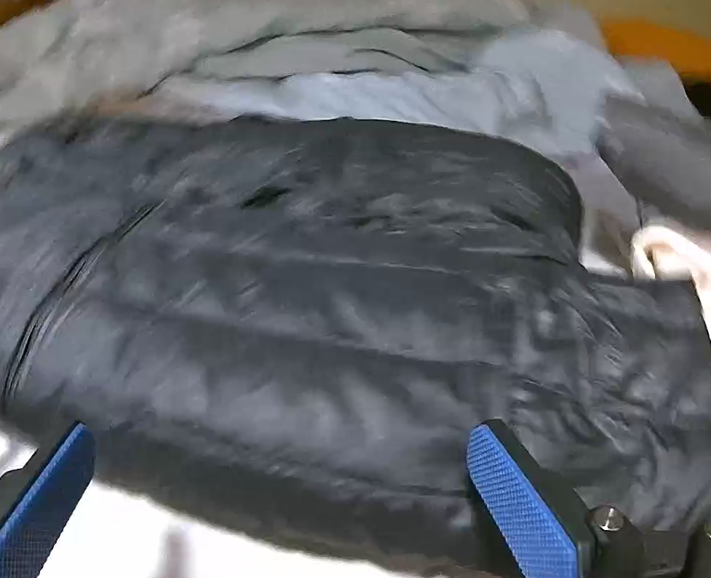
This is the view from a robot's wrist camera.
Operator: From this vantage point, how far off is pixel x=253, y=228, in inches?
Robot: About 8.3 inches.
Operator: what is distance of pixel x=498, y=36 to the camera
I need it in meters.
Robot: About 0.659 meters.
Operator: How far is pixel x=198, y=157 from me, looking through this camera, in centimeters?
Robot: About 32.9 centimeters.
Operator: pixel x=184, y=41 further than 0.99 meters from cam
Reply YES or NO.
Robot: NO.
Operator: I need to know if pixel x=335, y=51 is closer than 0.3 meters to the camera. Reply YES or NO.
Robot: NO.
